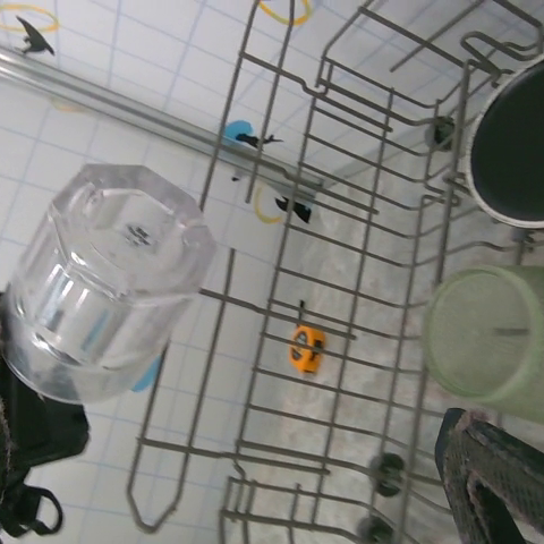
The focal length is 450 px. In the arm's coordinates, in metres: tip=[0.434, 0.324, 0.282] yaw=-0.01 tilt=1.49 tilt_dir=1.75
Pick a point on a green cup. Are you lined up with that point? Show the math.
Green cup: at (496, 340)
Where the gripper would land if it went straight down: right of the image
Gap right in the image ≈ 0.003 m
Gap up in the image ≈ 0.070 m
Image right, in the arm's axes = (cos(yaw), sin(yaw)) = (cos(-0.01), sin(-0.01)) = (1.000, -0.010)
Image up, in the arm's axes = (-sin(yaw), cos(yaw)) = (0.010, 1.000)
Move = gap right × image right + gap up × image up = 0.003 × (1.000, -0.010) + 0.070 × (0.010, 1.000) = (0.004, 0.070) m
Goal = tip + move = (0.434, 0.324) + (0.004, 0.070) = (0.438, 0.394) m
Length of the move = √(0.004² + 0.070²) = 0.070 m
Lined up (within 0.02 m)? 0.070 ≥ 0.02, so no
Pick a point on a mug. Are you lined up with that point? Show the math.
Mug: at (525, 149)
Where the gripper would land if it went straight down: right of the image
Gap right in the image ≈ 0.061 m, after correcting for the viewing angle (in raw pixels, the point is left of the landing spot)
Gap up in the image ≈ 0.143 m
Image right, in the arm's axes = (cos(yaw), sin(yaw)) = (cos(-0.01), sin(-0.01)) = (1.000, -0.010)
Image up, in the arm's axes = (-sin(yaw), cos(yaw)) = (0.010, 1.000)
Move = gap right × image right + gap up × image up = 0.061 × (1.000, -0.010) + 0.143 × (0.010, 1.000) = (0.062, 0.142) m
Goal = tip + move = (0.434, 0.324) + (0.062, 0.142) = (0.496, 0.466) m
Length of the move = √(0.062² + 0.142²) = 0.155 m
Lined up (within 0.02 m)? 0.155 ≥ 0.02, so no
